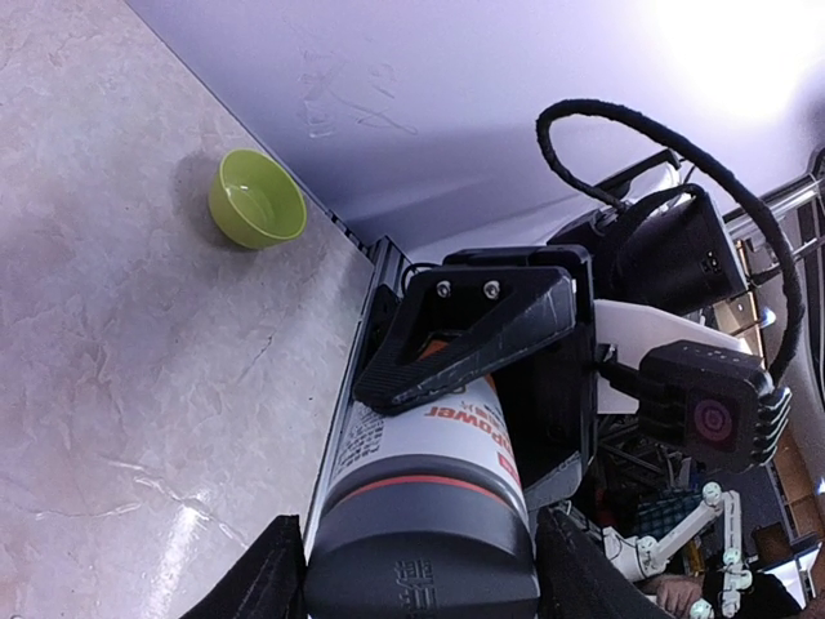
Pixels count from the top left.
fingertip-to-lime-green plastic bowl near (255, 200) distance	44.6 cm
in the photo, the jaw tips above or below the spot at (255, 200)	below
